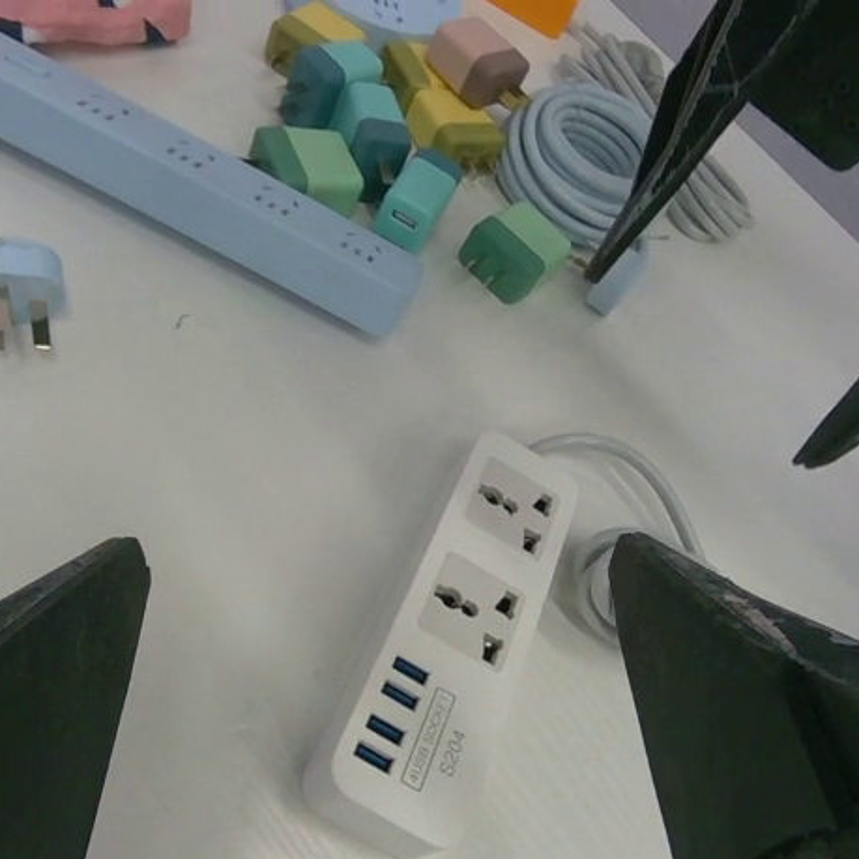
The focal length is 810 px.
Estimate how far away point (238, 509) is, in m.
0.307
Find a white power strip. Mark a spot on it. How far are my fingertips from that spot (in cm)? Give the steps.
Where the fingertips would meet: at (378, 553), depth ≈ 14.9 cm
White power strip: at (395, 771), depth ≈ 24.7 cm
Ahead = object depth - fingertip depth = 24.7 - 14.9 = 9.8 cm
Right of the fingertips ≈ 0.4 cm
Down from the fingertips ≈ 7.9 cm
Distance = sqrt(ahead^2 + right^2 + down^2) = sqrt(9.8^2 + 0.4^2 + 7.9^2) = 12.6 cm
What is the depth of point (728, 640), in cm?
9.8
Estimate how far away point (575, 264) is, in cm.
46.0
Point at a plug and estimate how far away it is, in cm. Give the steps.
Pixel: (517, 247)
Edges: (483, 282), (545, 220)
Size in the image = sqrt((545 - 483)^2 + (282 - 220)^2) = 88 px
Actual size ≈ 4.8 cm
Distance from the camera = focal length * actual size / size in the image = 810 * 4.8 / 88 = 44.2 cm
